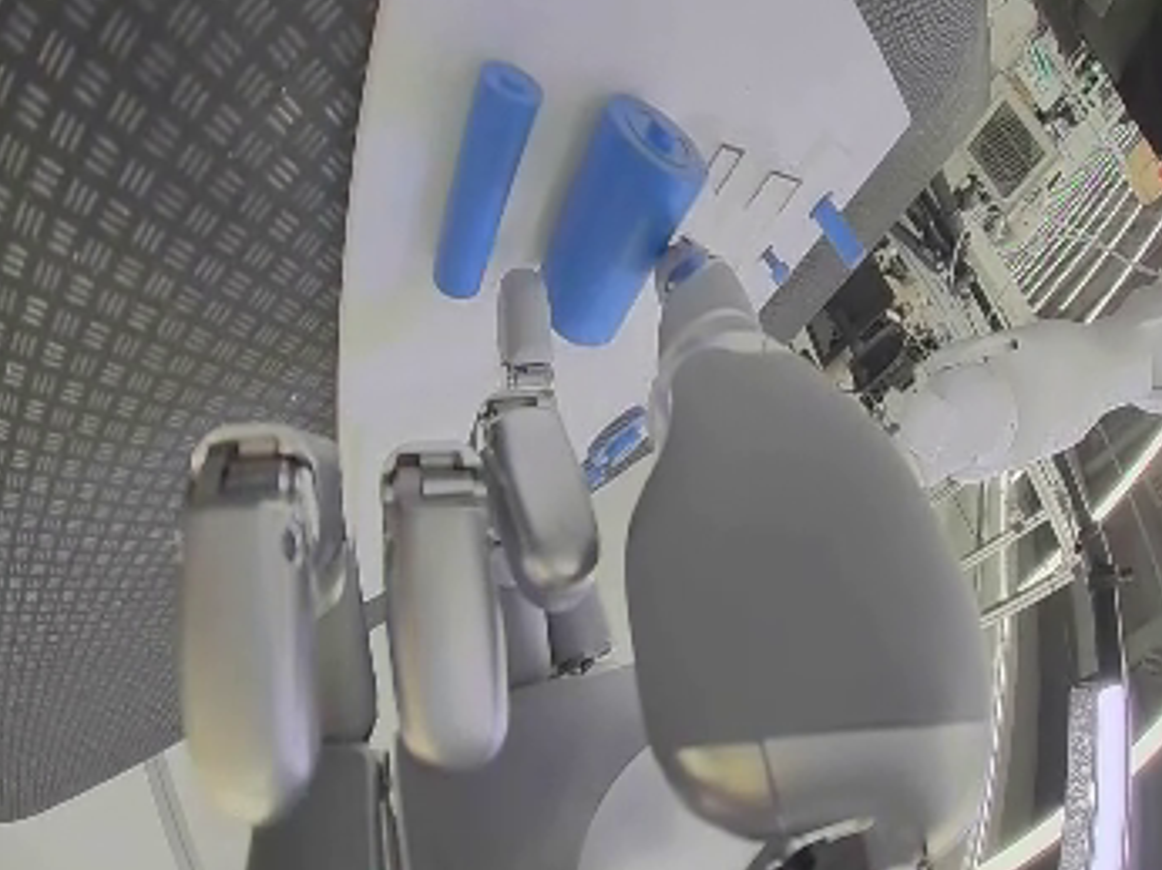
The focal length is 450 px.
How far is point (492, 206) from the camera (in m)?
0.099
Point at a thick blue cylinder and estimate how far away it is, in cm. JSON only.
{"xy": [616, 216], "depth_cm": 11.7}
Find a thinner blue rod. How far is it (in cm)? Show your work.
Position in the image: (481, 179)
Opposite edges: (444, 294), (516, 67)
Apparent size = √((516 − 444)² + (294 − 67)²) = 238 px
Actual size ≈ 5.0 cm
Distance = focal length × actual size / apparent size = 450 × 5.0 / 238 = 9.5 cm
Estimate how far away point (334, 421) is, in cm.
14.4
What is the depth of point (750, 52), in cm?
13.5
